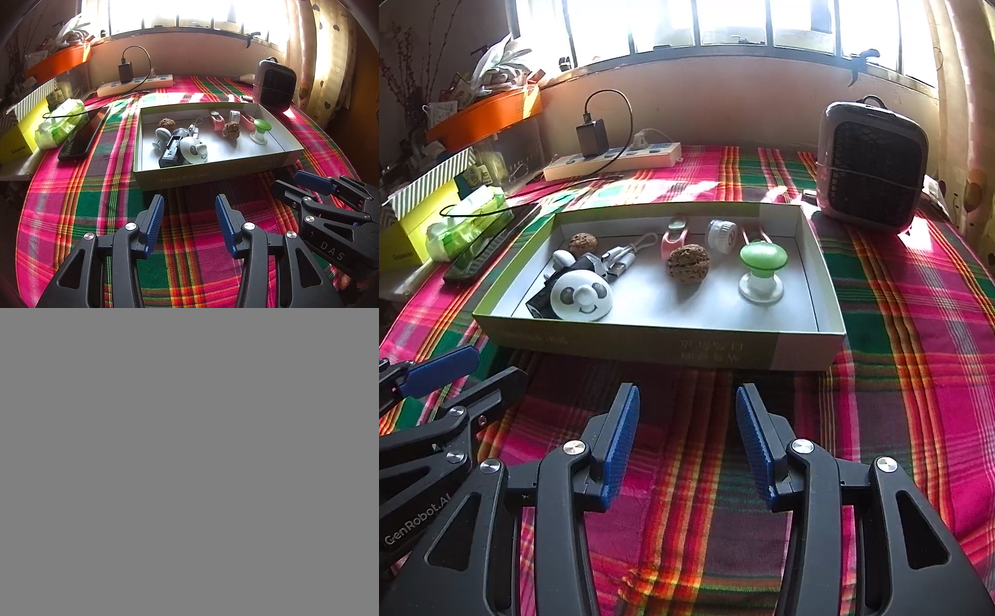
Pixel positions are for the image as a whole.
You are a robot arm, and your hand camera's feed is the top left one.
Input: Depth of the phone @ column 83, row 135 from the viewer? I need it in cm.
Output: 22.8 centimetres
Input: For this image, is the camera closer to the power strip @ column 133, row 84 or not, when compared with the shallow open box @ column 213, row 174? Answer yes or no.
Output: no
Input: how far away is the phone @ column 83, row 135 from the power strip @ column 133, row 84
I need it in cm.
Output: 24.4 centimetres
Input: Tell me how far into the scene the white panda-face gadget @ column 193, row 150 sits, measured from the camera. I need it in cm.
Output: 17.5 centimetres
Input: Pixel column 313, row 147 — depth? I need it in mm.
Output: 240 millimetres
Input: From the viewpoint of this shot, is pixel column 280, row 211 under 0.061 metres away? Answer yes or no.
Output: no
